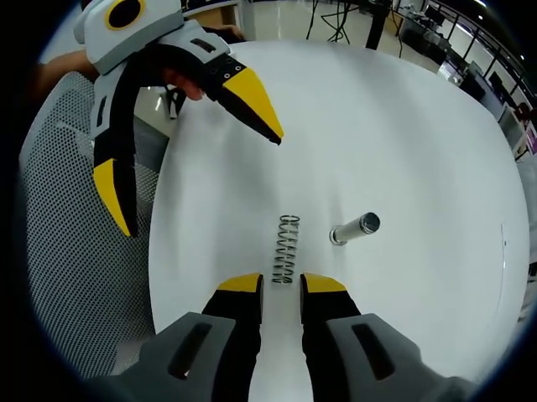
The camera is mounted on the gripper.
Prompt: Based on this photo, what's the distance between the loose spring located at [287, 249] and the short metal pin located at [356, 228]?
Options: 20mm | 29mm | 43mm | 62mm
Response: 62mm

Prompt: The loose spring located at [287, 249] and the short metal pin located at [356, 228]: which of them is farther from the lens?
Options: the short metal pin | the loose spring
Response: the loose spring

